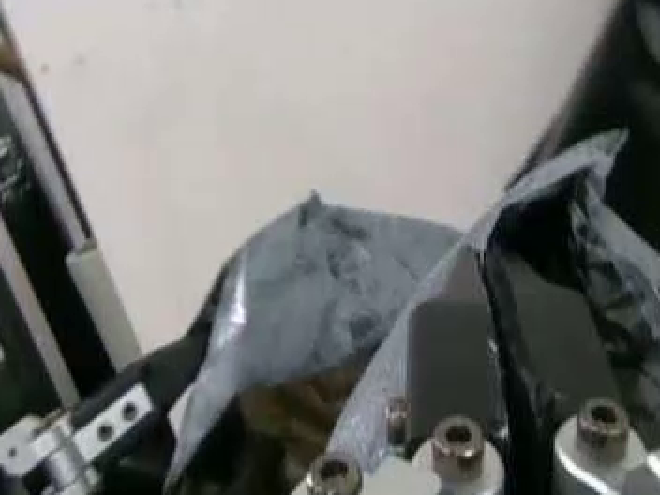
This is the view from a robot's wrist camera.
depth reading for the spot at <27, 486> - 22.9 centimeters.
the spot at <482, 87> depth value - 47.0 centimeters.
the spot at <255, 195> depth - 66.3 centimeters.
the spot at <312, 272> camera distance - 26.8 centimeters.
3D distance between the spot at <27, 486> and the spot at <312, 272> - 11.9 centimeters.
